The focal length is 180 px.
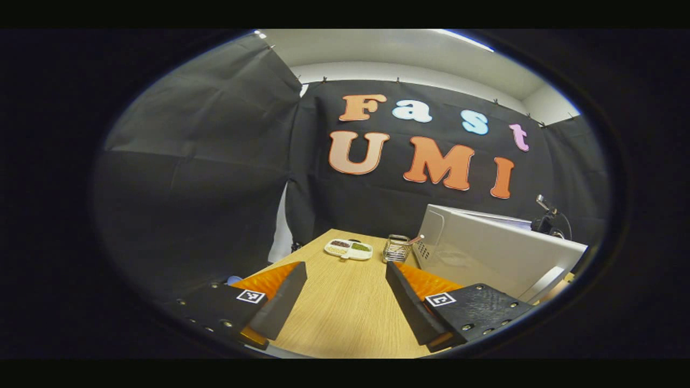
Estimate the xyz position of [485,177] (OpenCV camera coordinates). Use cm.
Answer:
(75.7, -12.5, 68.9)

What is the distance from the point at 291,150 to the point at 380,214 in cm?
69.1

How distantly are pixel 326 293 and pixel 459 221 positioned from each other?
0.352 metres

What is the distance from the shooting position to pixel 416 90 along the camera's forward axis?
0.811m

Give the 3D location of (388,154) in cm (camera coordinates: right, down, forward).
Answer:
(22.8, -25.5, 85.0)

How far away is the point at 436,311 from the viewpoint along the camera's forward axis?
2.37 inches

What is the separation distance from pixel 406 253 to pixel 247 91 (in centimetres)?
107.9

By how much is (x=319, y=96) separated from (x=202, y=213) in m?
1.057

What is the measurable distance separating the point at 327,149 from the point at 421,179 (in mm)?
551

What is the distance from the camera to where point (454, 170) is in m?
0.755

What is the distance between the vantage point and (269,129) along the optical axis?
0.835m

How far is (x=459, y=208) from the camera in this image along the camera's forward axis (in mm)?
753

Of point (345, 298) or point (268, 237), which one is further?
point (268, 237)

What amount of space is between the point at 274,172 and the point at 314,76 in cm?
95.7

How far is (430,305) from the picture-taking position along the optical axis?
6.7 centimetres

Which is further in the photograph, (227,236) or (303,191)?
(303,191)

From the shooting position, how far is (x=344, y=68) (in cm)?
99.3

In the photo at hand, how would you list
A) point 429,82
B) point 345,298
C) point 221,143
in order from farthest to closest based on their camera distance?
point 429,82
point 221,143
point 345,298

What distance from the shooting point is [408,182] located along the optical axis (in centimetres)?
83.2

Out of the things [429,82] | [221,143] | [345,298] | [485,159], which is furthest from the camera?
[429,82]

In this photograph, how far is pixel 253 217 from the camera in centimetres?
85.1

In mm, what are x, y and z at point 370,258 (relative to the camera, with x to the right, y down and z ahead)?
(87, 236, 553)

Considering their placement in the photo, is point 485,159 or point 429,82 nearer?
point 485,159
